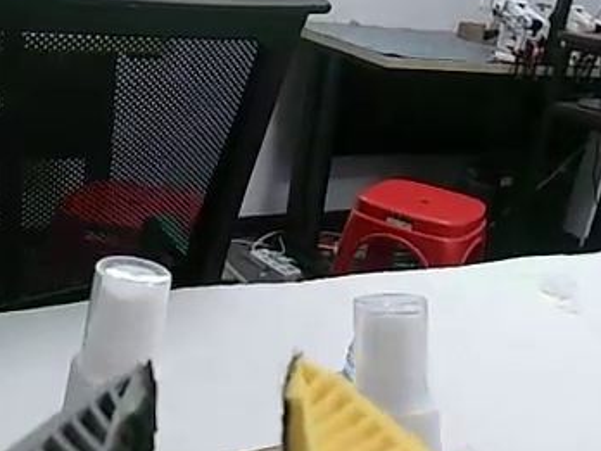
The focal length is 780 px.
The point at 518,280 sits 62 centimeters from the camera.
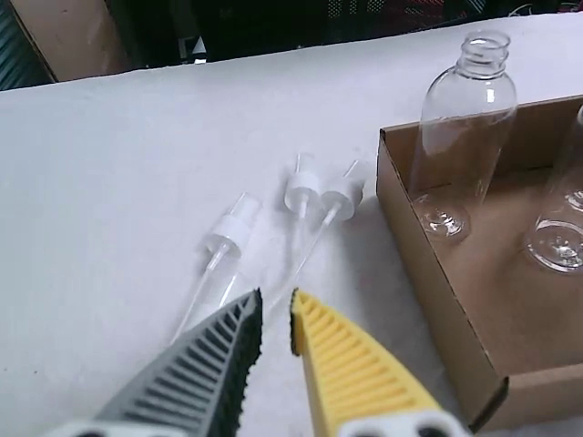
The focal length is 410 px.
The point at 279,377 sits 20 centimeters from the camera.
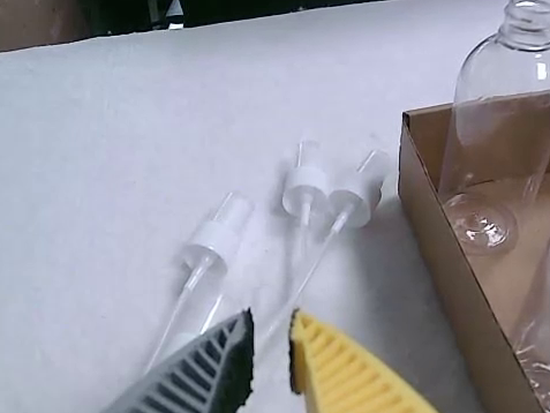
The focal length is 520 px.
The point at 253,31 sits 44 centimeters from the camera.
